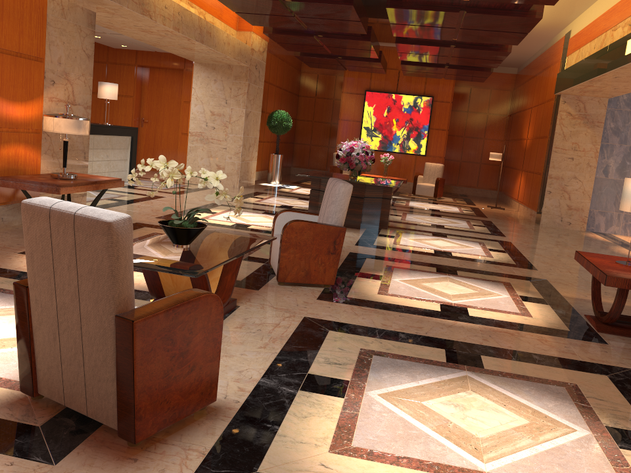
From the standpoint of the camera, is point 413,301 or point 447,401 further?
point 413,301

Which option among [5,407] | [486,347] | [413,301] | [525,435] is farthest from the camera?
[413,301]

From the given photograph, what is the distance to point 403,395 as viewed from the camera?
10.5 ft

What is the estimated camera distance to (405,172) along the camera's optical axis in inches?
679

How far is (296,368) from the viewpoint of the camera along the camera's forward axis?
3392 mm

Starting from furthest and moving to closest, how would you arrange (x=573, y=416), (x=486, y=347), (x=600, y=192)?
(x=600, y=192)
(x=486, y=347)
(x=573, y=416)

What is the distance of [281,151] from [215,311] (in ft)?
52.3

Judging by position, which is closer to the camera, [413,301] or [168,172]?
[168,172]

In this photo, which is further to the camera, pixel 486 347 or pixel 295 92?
pixel 295 92

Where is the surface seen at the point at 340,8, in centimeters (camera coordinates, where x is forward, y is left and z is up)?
(867, -38, 343)

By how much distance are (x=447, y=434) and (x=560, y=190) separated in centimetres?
1047

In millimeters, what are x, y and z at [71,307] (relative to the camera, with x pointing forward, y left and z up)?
(2384, 997, -288)

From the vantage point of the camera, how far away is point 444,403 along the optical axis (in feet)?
10.3

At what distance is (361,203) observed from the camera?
8950mm

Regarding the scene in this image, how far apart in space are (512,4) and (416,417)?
6.63 meters

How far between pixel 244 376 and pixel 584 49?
32.2ft

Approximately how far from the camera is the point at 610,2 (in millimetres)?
9194

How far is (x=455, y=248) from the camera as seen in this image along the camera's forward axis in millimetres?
8203

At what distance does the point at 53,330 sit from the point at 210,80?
1138 cm

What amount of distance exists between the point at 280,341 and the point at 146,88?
12.9 meters

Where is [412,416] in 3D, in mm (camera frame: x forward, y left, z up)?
(2958, -487, -903)

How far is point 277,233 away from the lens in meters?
5.69

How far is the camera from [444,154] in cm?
1698
